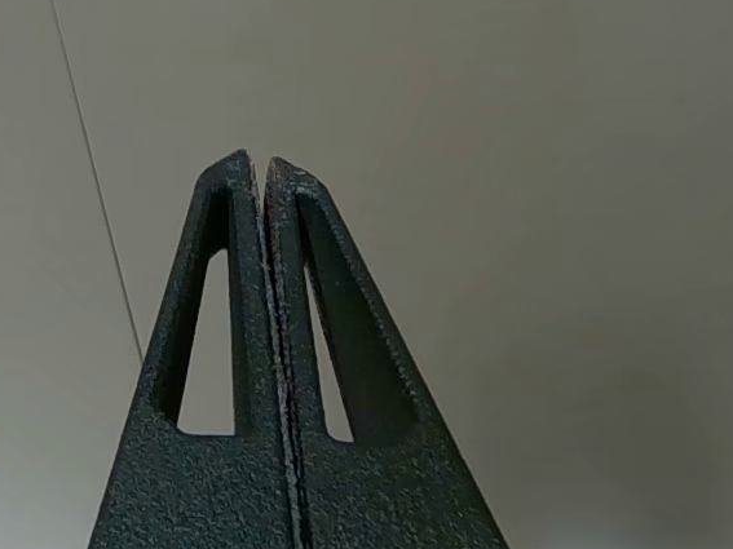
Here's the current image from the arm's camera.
1. Distance from camera to the cabinet doors @ (397, 251): does it exceed 700 mm?
No.
2. For the log: distance between the spot at pixel (296, 138) and the cabinet doors @ (397, 251)?
~80 mm.
3. What's the z-distance of the spot at pixel (466, 355) from the camera?
~447 mm.
4. Distance from camera to the spot at pixel (296, 138): does it exceed 200 mm?
Yes.
5. What's the as-the-crow-flies distance from the spot at pixel (61, 492) to the spot at pixel (31, 163)?
~327 mm.
6. I'd like the distance from the camera to the spot at pixel (61, 492).
~574 mm.
